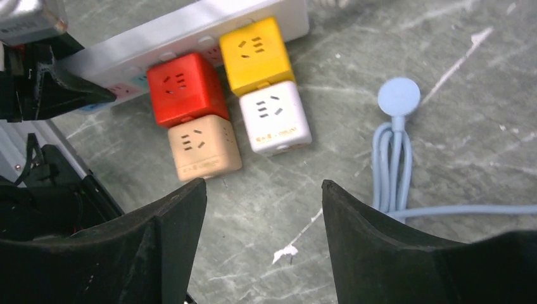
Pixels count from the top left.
To get the red cube adapter near 187,93 out of the picture by the longest sideways route, do I slide it right or left? right
Tearing strips off a print of this image starting at its bottom, which of the beige cube adapter near 202,139 or the white plastic power strip near 113,63 is torn away first? the beige cube adapter
If a sideways scanning beam hits the white plastic power strip near 113,63 after the beige cube adapter near 202,139, is it travelling toward the left or right? left
To centre the red cube adapter near 187,93 in a zoomed-in view, which direction should the view window pan, right or left? left
